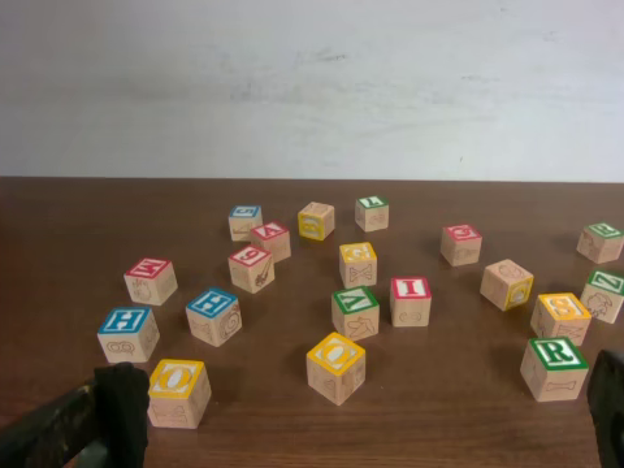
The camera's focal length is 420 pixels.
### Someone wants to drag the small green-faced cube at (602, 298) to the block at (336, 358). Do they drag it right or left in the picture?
left

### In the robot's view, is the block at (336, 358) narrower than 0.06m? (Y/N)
Y

